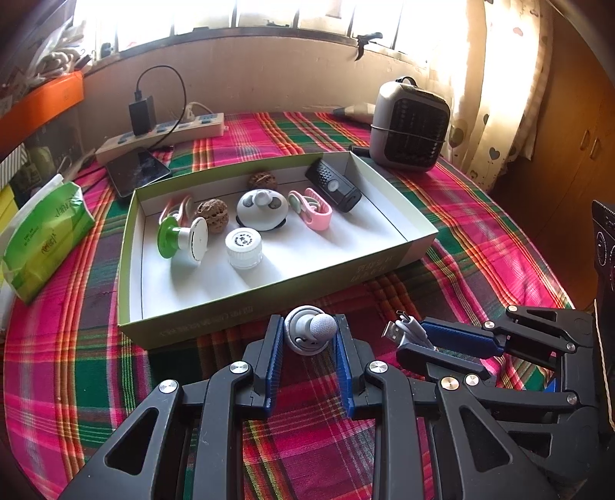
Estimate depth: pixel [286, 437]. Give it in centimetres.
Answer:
About 10.5cm.
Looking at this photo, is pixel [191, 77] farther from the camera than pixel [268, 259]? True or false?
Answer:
True.
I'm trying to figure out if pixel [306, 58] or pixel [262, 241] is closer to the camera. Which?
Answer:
That's pixel [262, 241].
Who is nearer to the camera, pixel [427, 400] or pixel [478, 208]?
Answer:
It looks like pixel [427, 400] is nearer.
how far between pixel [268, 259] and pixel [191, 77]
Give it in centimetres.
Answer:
The distance is about 49.1cm.
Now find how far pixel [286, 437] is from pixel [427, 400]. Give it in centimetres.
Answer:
They're about 8.4cm apart.
